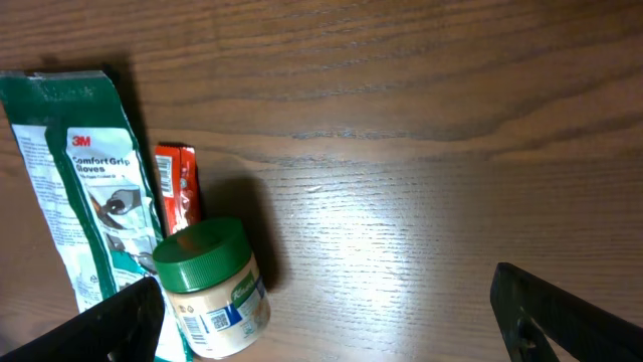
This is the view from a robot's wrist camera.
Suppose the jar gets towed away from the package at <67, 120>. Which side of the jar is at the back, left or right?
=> left
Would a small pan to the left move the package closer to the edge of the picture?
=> no
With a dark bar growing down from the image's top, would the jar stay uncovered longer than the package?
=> yes
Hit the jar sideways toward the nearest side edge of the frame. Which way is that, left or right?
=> left
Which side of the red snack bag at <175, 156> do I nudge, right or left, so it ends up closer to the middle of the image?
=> left
